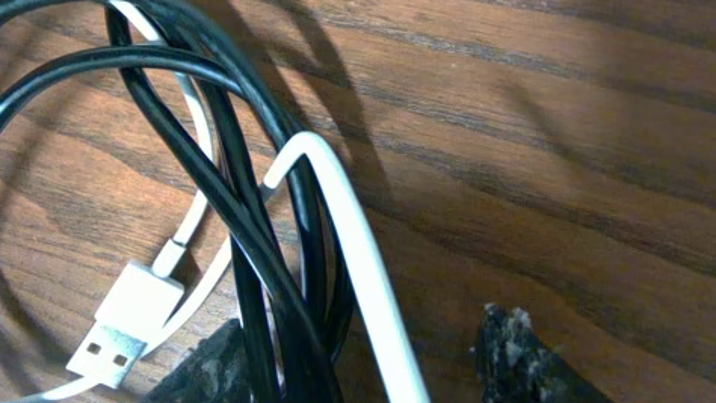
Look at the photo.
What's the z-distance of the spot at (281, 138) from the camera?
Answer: 9.0 centimetres.
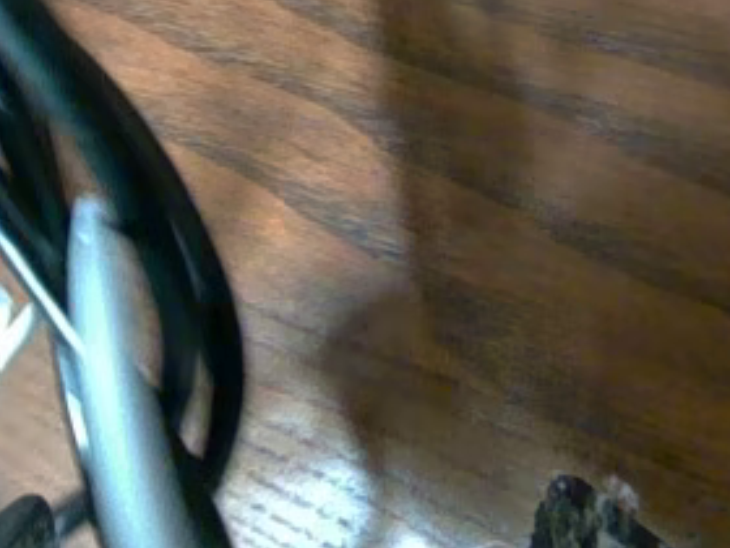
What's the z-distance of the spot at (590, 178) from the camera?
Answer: 11.2 centimetres.
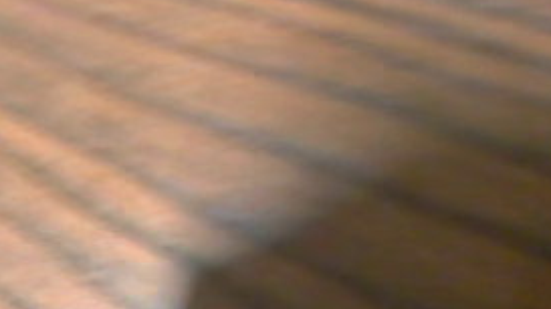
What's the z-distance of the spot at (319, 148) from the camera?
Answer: 11.0 centimetres.
